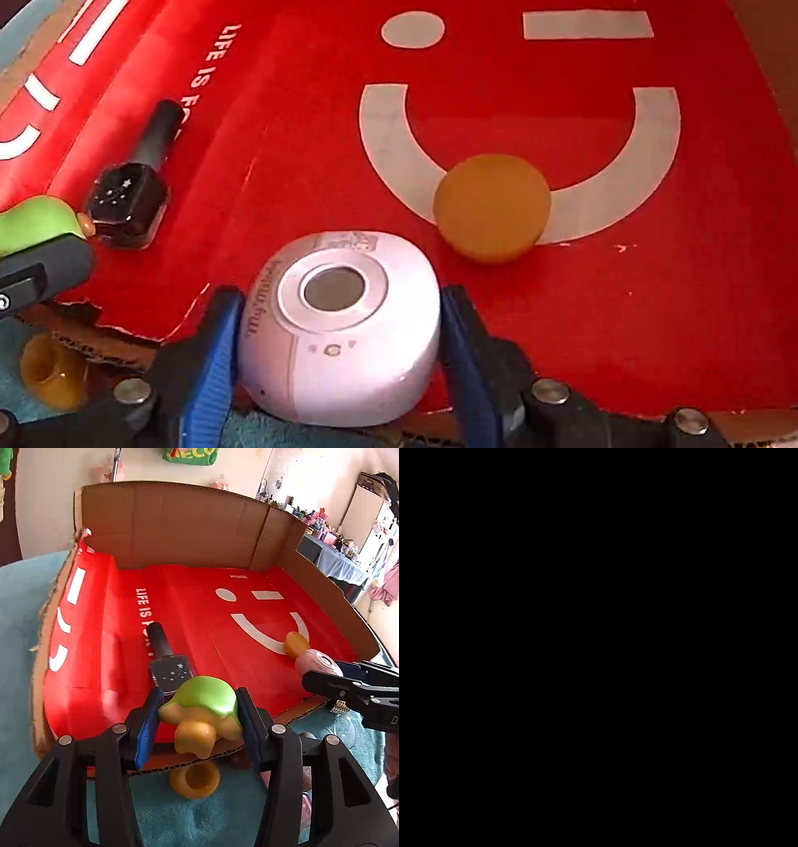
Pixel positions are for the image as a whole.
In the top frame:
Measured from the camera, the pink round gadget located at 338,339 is ninety-six millimetres away.
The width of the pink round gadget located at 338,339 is forty-three millimetres.
